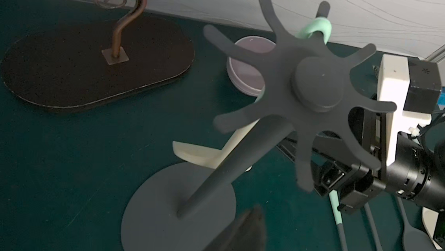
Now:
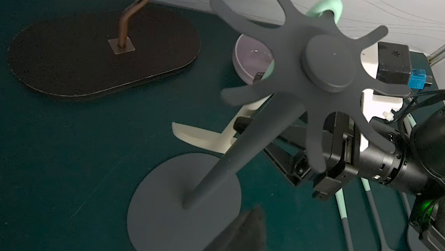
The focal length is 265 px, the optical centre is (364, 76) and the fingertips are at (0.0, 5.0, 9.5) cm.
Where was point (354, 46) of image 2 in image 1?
[343, 66]
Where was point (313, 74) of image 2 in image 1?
[302, 96]
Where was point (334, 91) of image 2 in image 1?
[322, 111]
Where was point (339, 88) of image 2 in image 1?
[326, 108]
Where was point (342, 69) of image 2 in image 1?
[330, 89]
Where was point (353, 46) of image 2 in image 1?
[342, 66]
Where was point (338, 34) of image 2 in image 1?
[327, 55]
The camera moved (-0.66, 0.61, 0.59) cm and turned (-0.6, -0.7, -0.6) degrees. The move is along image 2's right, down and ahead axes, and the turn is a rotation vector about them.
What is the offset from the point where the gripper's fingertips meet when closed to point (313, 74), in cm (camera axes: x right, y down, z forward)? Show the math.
Same point in image 1: (302, 96)
Lens distortion: small, but non-square pixels can throw off triangulation
Depth ~ 13.8 cm
Right of the camera = (x - centre x) * depth / focal length = (313 - 364) * 13.8 / 265 = -2.7 cm
Down from the camera = (y - centre y) * depth / focal length = (74 - 76) * 13.8 / 265 = -0.1 cm
Offset = (right, down, depth) - fingertips = (-2.7, -0.1, 13.8) - (0.0, 5.0, 9.5) = (-2.7, -5.1, 4.3) cm
If I closed now, would that point be between the fingertips? no
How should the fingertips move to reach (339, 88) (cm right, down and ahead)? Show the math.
Same point in image 1: (326, 108)
Lens distortion: small, but non-square pixels can throw off triangulation
Depth ~ 14.3 cm
Right of the camera = (x - centre x) * depth / focal length = (339 - 364) * 14.3 / 265 = -1.3 cm
Down from the camera = (y - centre y) * depth / focal length = (88 - 76) * 14.3 / 265 = 0.6 cm
Offset = (right, down, depth) - fingertips = (-1.3, 0.6, 14.3) - (0.0, 5.0, 9.5) = (-1.3, -4.4, 4.8) cm
If I closed now, would that point be between the fingertips? no
